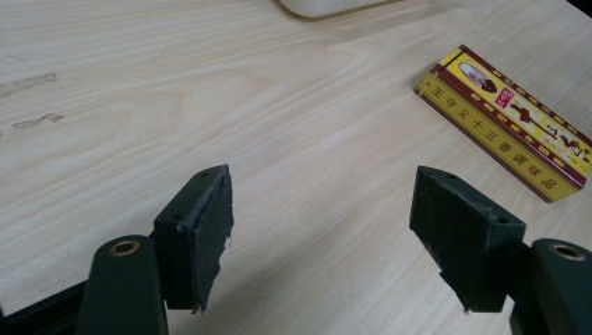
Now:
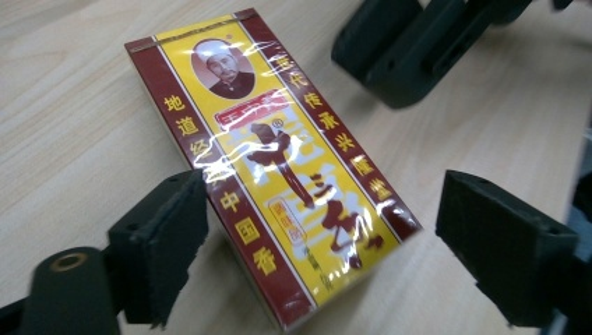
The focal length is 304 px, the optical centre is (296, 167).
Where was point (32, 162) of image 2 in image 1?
[349, 107]
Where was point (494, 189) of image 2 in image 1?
on the gripper
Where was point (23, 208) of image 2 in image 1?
[349, 129]
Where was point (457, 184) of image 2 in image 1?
on the gripper
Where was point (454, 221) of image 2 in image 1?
on the gripper
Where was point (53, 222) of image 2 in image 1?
[364, 140]
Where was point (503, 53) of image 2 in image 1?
out of view
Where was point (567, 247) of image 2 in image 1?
on the gripper
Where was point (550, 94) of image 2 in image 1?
out of view
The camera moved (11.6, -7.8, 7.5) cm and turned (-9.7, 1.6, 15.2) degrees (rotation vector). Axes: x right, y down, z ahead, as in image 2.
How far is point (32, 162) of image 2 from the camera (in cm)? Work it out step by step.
Match in image 1: (349, 107)
Lens distortion: small
Corrected for the turn = (349, 107) rotated by (9.7, -1.6, -15.2) degrees = (318, 41)
Shift in x = 318 - 32 = 286 px
Pixels from centre = 318 - 296 = 22 px
Depth = (focal length · move right - pixels from centre · move ahead) / shift = (304 · 11.6 - 22 · 7.5) / 286 = (3526.4 - 165) / 286 = 3361.4 / 286 = 11.8 cm
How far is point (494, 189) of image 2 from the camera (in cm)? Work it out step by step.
Match in image 1: it moves with the camera, so can't triangulate
Depth by eye ≈ 7.7 cm
